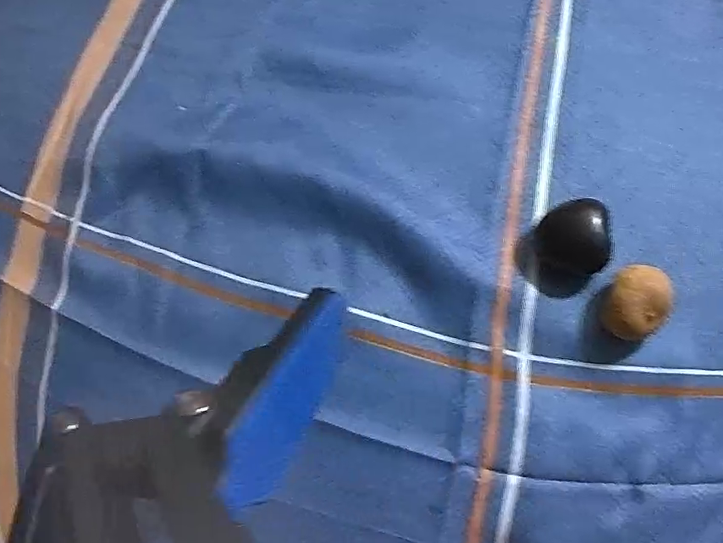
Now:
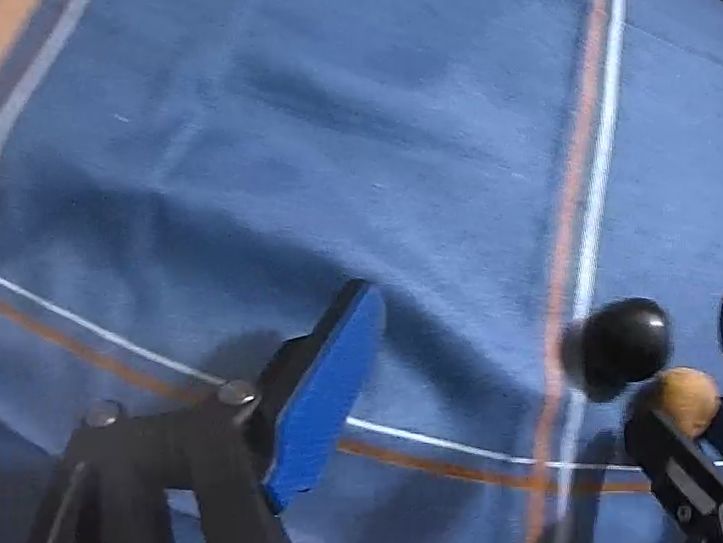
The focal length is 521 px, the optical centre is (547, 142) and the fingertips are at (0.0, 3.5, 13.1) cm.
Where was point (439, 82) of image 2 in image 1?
[409, 45]
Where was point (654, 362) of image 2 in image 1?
[597, 256]
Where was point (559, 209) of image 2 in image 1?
[515, 131]
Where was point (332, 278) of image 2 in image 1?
[321, 193]
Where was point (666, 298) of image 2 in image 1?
[629, 204]
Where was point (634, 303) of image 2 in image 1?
[580, 203]
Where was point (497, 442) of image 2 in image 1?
[456, 329]
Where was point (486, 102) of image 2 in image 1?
[447, 55]
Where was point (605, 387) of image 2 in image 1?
[557, 281]
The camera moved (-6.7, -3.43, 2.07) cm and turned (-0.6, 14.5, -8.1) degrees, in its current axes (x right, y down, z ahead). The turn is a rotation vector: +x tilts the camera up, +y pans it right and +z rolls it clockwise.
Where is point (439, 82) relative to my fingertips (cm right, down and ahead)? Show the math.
Same point in image 1: (409, 45)
Lens distortion: small
Corrected for the turn = (409, 45) rotated by (0.6, -14.5, 8.1) degrees = (272, -2)
Disparity in x = 272 - 439 = -167 px
Pixels from centre = 272 - 547 = -275 px
Depth = (focal length × move right - pixels from centre × move ahead) / disparity = (521 × (-6.7) - (-275) × 2.07) / (-167) = (-3490.7 - (-569.25)) / (-167) = -2921.45 / (-167) = 17.5 cm
Right of the camera = (x - centre x) × depth / focal length = (439 - 547) × 17.5 / 521 = -3.6 cm
Down from the camera = (y - centre y) × depth / focal length = (82 - 142) × 17.5 / 521 = -2.0 cm
Offset = (right, down, depth) - fingertips = (-3.6, -2.0, 17.5) - (0.0, 3.5, 13.1) = (-3.6, -5.5, 4.4) cm
Is that point where the fingertips would close? no
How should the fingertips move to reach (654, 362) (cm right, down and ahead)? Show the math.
Same point in image 1: (597, 256)
Lens distortion: significant, but it mostly cancels in the depth
Corrected for the turn = (597, 256) rotated by (0.6, -14.5, 8.1) degrees = (448, 248)
Disparity in x = 448 - 654 = -206 px
Pixels from centre = 448 - 547 = -99 px
Depth = (focal length × move right - pixels from centre × move ahead) / disparity = (521 × (-6.7) - (-99) × 2.07) / (-206) = (-3490.7 - (-204.93)) / (-206) = -3285.77 / (-206) = 16.0 cm
Right of the camera ≈ 3.5 cm
Down from the camera ≈ 7.3 cm
Offset = (right, down, depth) - fingertips = (3.5, 7.3, 16.0) - (0.0, 3.5, 13.1) = (3.5, 3.8, 2.9) cm
Is that point where the fingertips would close? no
